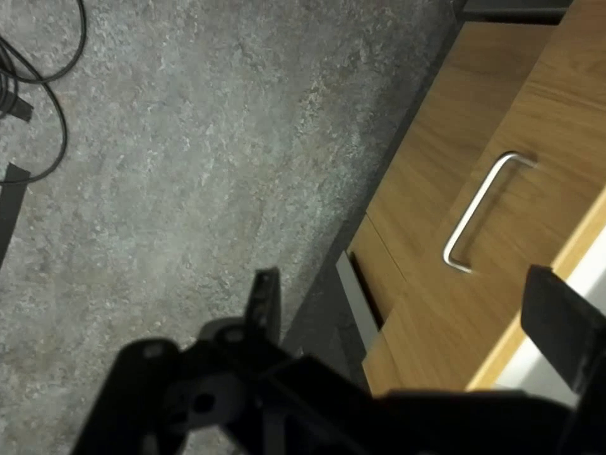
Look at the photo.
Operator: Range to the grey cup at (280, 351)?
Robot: I'd need a view that shows the grey cup, and this one doesn't.
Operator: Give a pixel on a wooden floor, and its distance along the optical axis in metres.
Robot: I can't tell, because I don't see any wooden floor.
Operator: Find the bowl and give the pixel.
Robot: This photo doesn't show any bowl.
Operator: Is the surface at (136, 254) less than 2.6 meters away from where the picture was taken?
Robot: Yes
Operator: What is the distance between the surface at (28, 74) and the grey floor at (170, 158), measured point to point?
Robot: Roughly 0.337 meters
